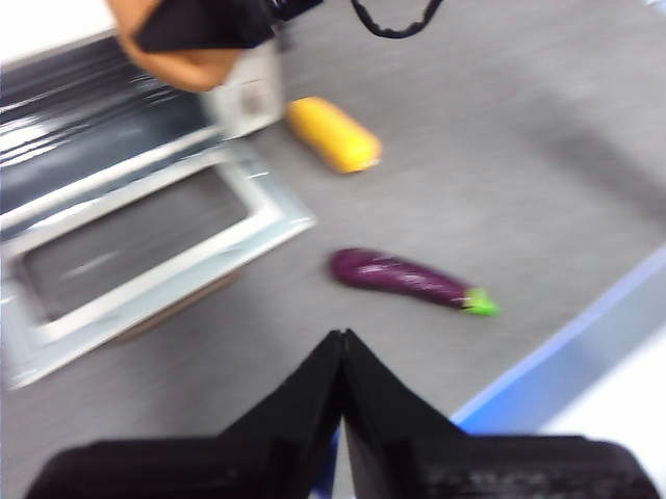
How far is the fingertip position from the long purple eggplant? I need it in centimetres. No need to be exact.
Distance is 35 cm.
